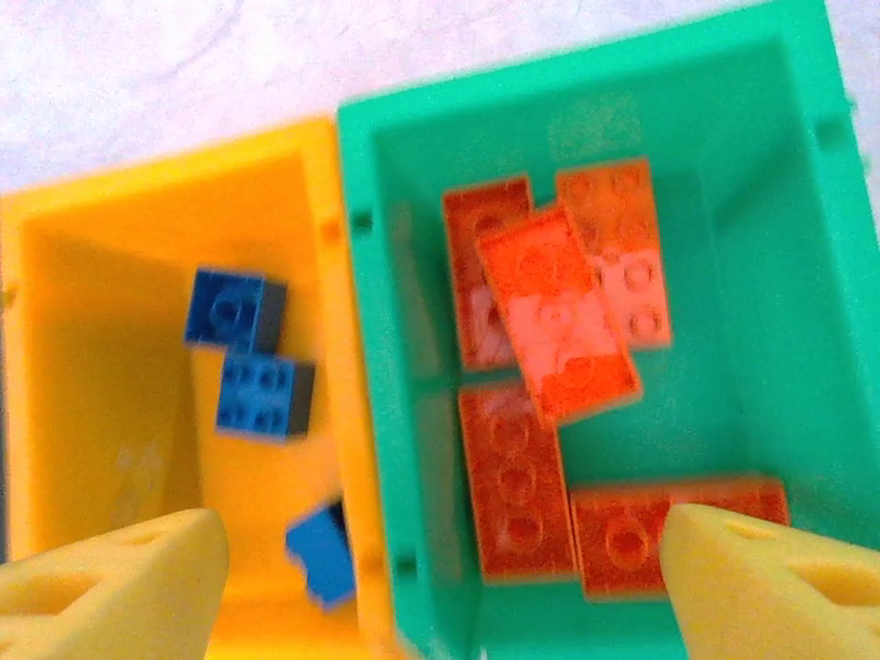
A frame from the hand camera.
To bring the orange brick seen at [514, 459] over to the small blue brick seen at [237, 310], does the robot need to move it down or up in the image? -> Up
In the camera view, which way is the orange brick seen at [514, 459] from the blue square brick seen at [316, 539]: left or right? -> Right
Should the small blue brick seen at [237, 310] go down or up in the frame in order to reach the blue square brick seen at [316, 539]? -> Down
To drag the yellow-orange bin seen at [114, 446] across to the small blue brick seen at [237, 310], does it go up or down in the image? -> Up
quick one: does the orange brick seen at [514, 459] move right or left to get to the small blue brick seen at [237, 310]? -> Left
If the yellow-orange bin seen at [114, 446] stays put, which way does the orange brick seen at [514, 459] go to reach it, right or left? -> Left
Does the orange brick seen at [514, 459] have a width above 2 inches? Yes or no? -> No
Is the small blue brick seen at [237, 310] slimmer than 3 inches? Yes or no? -> Yes
